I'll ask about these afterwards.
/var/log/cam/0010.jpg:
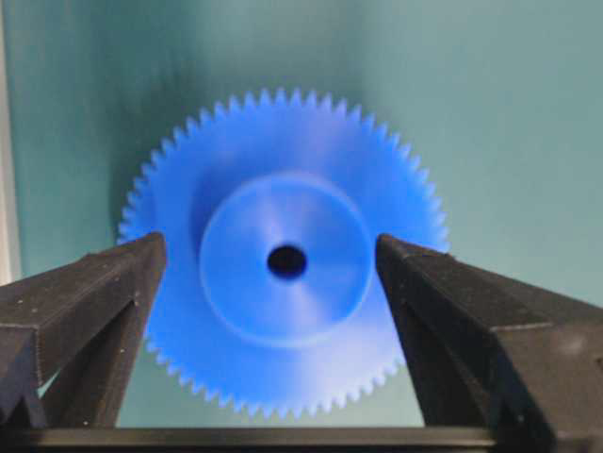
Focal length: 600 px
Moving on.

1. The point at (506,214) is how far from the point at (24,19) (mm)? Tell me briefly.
Somewhere around 164 millimeters.
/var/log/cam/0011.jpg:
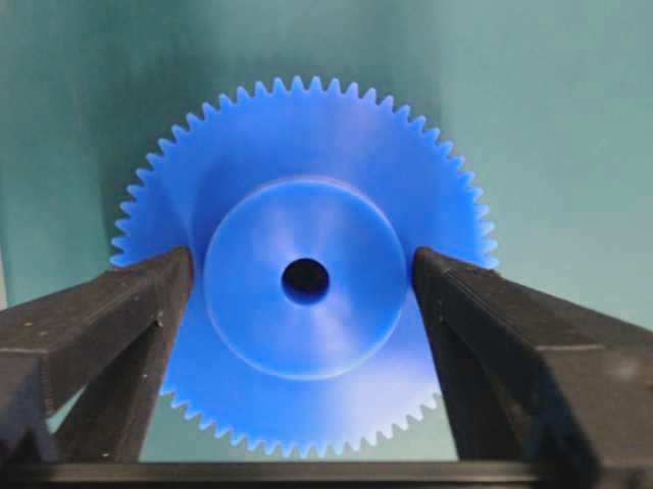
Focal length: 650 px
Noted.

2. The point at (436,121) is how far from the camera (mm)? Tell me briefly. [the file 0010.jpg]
Somewhere near 192 millimeters.
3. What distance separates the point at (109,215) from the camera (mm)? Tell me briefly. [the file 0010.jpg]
184 millimeters.
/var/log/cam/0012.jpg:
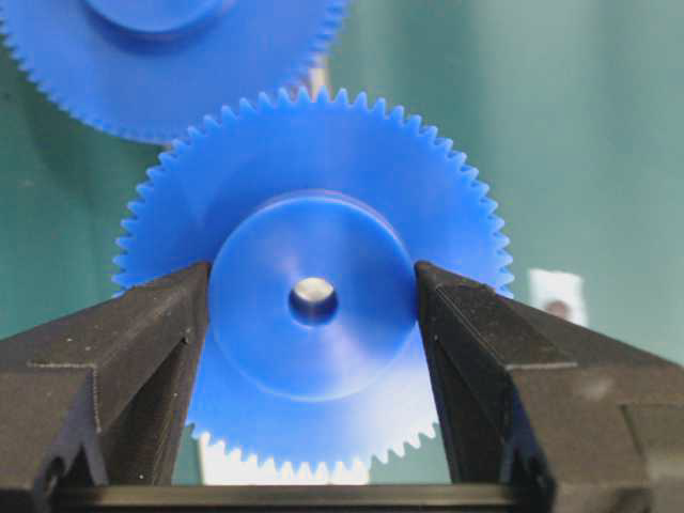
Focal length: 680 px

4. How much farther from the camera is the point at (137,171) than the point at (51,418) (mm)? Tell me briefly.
About 193 millimeters.
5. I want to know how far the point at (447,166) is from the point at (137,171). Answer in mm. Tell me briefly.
Just about 159 millimeters.
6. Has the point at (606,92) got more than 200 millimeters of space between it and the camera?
Yes.
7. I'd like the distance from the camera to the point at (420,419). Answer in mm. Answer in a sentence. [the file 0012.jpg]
I'd estimate 170 millimeters.
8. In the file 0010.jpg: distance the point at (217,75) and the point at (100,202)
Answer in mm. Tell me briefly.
About 53 millimeters apart.
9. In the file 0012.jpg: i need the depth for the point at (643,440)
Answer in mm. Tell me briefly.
Roughly 83 millimeters from the viewpoint.
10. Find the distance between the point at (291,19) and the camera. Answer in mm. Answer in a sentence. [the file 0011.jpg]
The depth is 176 millimeters.
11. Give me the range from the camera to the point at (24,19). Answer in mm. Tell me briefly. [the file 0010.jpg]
Looks like 186 millimeters.
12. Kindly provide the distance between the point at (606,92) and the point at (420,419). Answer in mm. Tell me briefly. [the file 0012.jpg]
160 millimeters
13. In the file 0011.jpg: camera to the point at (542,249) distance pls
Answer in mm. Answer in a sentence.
It's 180 millimeters away.
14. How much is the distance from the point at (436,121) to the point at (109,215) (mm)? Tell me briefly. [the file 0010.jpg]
~107 millimeters
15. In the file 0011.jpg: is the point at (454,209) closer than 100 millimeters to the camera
No.
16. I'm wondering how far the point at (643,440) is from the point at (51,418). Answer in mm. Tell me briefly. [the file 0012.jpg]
Straight line: 75 millimeters.
